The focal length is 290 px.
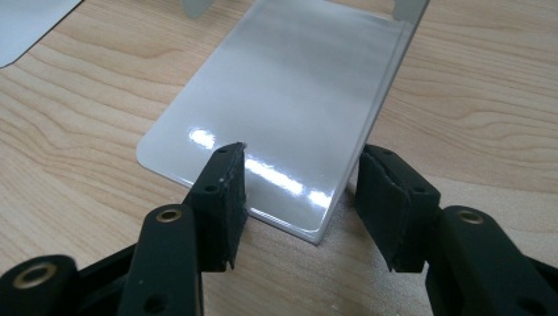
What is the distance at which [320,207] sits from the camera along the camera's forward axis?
108 mm

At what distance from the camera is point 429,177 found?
0.374 ft

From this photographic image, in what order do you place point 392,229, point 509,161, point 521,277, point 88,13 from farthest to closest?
point 88,13, point 509,161, point 392,229, point 521,277

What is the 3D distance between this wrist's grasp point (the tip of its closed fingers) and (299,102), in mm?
39

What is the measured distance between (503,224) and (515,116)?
2.19 inches

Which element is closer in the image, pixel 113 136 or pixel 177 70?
pixel 113 136

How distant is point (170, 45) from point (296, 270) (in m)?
0.134

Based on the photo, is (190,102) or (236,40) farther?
(236,40)

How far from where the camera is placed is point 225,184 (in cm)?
7.1

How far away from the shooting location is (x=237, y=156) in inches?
3.44

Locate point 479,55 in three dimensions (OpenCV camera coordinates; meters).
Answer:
(0.106, -0.053, 0.149)

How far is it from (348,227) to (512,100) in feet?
0.340

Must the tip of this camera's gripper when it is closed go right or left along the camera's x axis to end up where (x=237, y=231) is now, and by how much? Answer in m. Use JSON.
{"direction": "left", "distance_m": 0.021}

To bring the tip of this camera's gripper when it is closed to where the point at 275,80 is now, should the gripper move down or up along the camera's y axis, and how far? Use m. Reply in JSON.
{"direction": "up", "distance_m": 0.044}

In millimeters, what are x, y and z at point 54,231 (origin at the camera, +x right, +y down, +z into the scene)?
(-83, 27, 105)

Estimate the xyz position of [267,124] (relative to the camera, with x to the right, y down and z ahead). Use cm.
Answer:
(-0.5, -1.5, 12.7)

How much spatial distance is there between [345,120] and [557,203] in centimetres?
8.6

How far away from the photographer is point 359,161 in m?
0.094

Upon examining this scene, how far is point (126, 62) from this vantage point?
0.150 metres

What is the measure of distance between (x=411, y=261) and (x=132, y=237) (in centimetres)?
9.3

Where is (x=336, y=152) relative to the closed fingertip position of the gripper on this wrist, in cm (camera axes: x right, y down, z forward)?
(1.5, -0.9, 0.7)

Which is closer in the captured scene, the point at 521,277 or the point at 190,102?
the point at 521,277

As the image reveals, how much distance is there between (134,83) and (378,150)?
12.1cm

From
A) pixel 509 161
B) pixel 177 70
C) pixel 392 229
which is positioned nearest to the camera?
pixel 392 229

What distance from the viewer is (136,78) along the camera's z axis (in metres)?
0.144

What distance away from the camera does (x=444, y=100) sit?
5.28 inches

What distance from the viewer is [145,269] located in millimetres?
50
